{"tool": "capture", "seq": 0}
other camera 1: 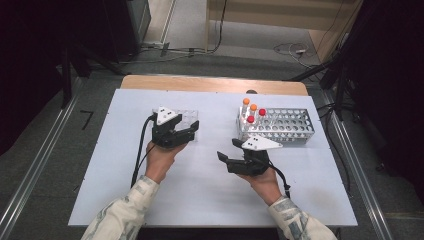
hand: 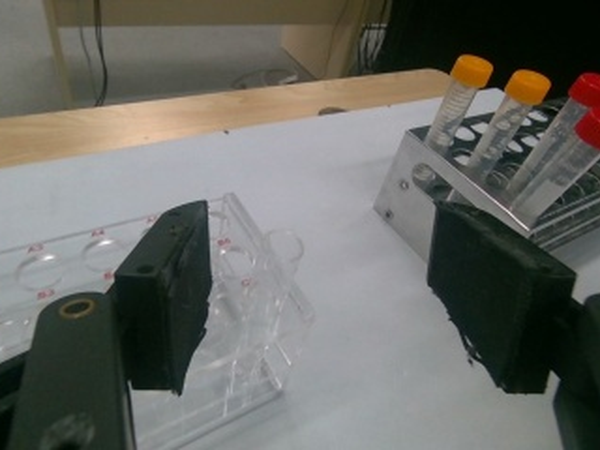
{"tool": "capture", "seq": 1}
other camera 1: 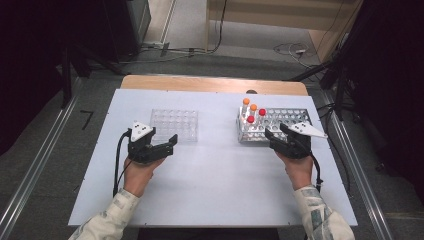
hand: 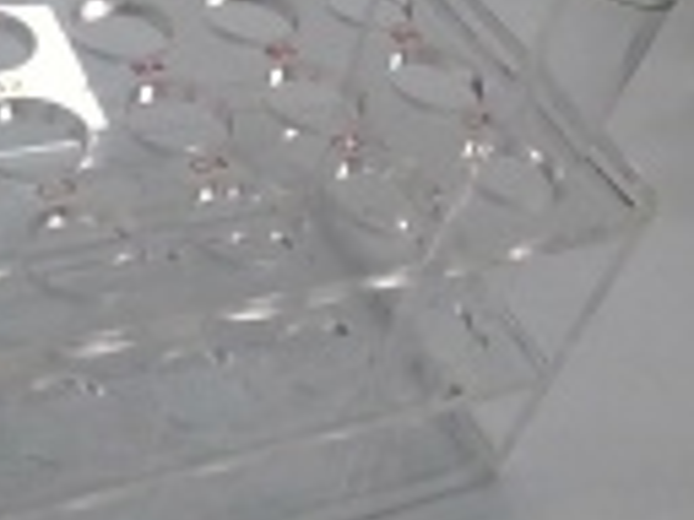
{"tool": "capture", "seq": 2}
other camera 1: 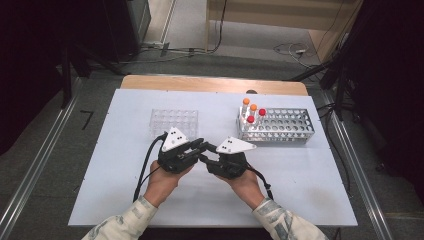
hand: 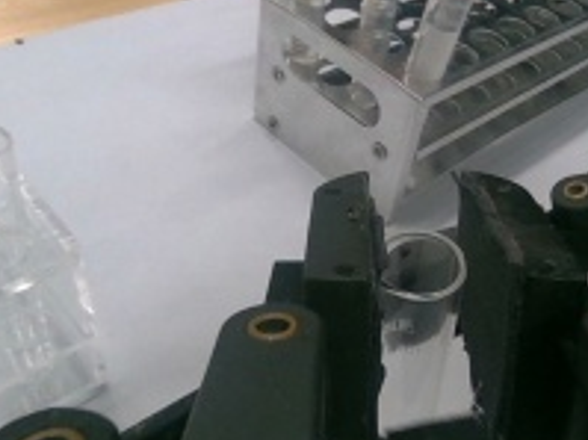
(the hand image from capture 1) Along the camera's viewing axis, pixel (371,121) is 193 mm out.
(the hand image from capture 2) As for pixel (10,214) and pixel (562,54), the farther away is pixel (562,54).
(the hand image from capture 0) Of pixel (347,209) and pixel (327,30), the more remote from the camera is pixel (327,30).
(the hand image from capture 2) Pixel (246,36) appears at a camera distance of 413 mm.
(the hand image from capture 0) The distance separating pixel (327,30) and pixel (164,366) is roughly 1900 mm.
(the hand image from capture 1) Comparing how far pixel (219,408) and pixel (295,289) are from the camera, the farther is pixel (219,408).
